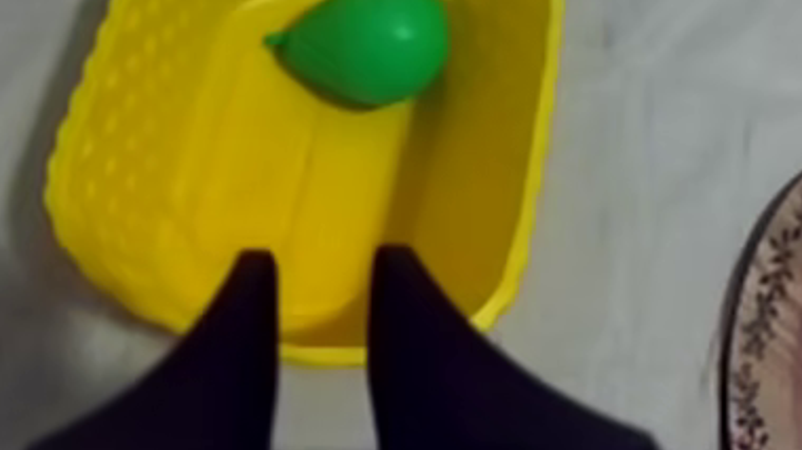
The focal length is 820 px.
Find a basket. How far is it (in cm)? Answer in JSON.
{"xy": [134, 87], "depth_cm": 37.8}
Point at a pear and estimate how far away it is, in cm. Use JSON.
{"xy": [366, 41], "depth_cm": 41.1}
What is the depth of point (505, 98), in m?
0.37
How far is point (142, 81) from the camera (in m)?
0.39
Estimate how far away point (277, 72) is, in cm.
45.9
